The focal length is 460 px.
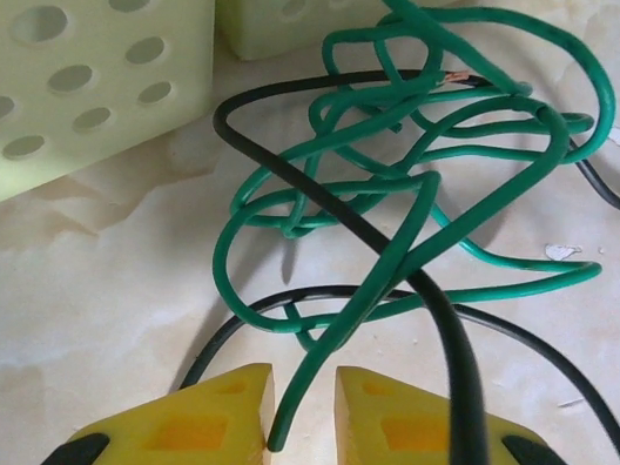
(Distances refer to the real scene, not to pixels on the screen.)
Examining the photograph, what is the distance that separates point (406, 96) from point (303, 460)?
0.089 meters

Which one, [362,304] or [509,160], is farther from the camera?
[509,160]

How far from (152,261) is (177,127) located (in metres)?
0.038

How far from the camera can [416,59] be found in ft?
0.490

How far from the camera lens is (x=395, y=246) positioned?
2.92 inches

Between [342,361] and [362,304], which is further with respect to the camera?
[342,361]

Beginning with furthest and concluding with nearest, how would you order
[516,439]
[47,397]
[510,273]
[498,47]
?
[498,47] > [510,273] > [47,397] > [516,439]

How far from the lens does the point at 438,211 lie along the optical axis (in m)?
0.133

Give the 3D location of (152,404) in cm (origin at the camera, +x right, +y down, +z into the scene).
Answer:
(-2.5, 2.7, 7.3)

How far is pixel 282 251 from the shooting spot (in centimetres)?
12.4

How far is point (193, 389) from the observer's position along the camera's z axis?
0.080m

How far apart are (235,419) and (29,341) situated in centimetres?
6.6

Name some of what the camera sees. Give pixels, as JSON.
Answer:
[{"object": "black cable", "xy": [458, 381]}, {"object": "green cable", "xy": [330, 338]}]

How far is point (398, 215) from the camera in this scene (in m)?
0.133

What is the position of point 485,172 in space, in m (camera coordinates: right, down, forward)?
(0.054, -0.019, 0.142)

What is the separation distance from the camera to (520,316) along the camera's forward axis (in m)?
0.131

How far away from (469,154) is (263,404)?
9.9 centimetres

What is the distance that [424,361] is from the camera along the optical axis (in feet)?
0.401
